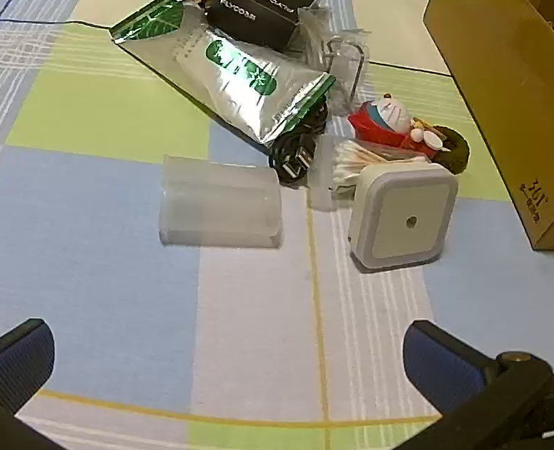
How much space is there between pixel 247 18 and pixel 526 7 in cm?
24.4

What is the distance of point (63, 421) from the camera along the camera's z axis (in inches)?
9.43

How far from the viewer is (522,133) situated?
399 mm

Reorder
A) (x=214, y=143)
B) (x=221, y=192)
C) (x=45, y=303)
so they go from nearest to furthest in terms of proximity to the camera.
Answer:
(x=45, y=303)
(x=221, y=192)
(x=214, y=143)

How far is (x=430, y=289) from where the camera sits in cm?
34.1

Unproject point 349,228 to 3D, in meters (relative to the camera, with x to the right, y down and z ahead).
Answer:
(0.049, 0.002, 0.360)

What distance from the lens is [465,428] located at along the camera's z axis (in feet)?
0.241

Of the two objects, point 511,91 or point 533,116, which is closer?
point 533,116

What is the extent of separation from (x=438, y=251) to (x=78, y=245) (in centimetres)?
23.2

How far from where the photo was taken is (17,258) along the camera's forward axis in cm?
28.9

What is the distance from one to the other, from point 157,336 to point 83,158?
5.72 inches

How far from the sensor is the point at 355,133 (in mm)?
394

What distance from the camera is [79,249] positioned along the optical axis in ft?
0.998

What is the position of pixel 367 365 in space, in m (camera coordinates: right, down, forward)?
(0.052, 0.081, 0.297)

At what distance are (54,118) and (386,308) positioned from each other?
0.892 feet

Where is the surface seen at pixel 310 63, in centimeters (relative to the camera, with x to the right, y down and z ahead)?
(2.9, -13.2, 42.2)

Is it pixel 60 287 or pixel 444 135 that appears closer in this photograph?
pixel 60 287

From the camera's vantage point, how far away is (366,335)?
0.309 meters

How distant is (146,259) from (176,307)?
3.7 cm

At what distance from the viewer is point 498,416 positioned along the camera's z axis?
0.251 feet

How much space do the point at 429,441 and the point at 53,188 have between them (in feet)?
1.027

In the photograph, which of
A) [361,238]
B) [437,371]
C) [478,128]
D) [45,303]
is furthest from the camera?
[478,128]

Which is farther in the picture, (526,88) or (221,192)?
(526,88)
